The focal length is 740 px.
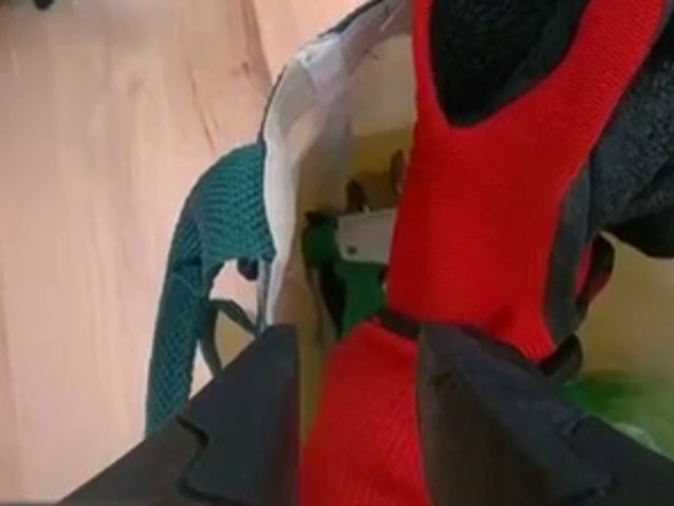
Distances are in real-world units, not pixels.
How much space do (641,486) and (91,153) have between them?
28.7 centimetres

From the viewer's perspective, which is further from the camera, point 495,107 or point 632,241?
point 632,241

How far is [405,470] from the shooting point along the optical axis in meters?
0.173

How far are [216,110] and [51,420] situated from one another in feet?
0.477

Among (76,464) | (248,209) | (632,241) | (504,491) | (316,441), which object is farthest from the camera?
(76,464)

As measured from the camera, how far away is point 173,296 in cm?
18.1

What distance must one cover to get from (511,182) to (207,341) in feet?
0.274

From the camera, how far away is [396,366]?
0.179m

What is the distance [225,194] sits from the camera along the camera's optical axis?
0.511ft

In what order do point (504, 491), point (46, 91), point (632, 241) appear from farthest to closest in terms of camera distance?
point (46, 91)
point (632, 241)
point (504, 491)

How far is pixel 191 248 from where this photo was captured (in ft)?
0.559

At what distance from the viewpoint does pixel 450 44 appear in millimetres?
161

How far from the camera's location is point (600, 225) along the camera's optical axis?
6.60 inches

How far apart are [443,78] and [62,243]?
0.198m

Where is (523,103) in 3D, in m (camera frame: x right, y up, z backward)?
(0.037, 0.030, -0.150)

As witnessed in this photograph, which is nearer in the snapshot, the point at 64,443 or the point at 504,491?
the point at 504,491

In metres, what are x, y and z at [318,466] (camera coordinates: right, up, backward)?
(-0.005, -0.050, -0.175)

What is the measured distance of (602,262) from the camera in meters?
0.212

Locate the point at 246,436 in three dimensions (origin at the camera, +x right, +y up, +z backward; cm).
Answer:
(-0.9, -1.7, -6.9)

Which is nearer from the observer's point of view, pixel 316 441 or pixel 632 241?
pixel 316 441

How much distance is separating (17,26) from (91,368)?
16.1 centimetres

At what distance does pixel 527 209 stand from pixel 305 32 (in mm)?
201

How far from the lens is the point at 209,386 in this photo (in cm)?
8.1
